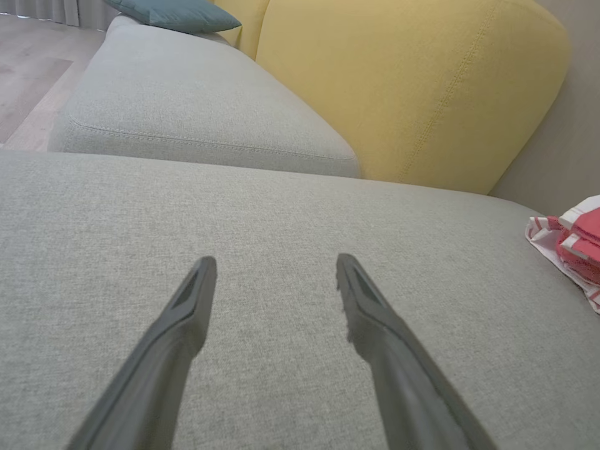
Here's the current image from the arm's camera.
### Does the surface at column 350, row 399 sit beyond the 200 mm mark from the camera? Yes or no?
no

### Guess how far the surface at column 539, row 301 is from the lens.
28.1 cm

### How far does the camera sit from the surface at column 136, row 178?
26.4 cm

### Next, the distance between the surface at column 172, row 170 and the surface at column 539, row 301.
36.3 cm

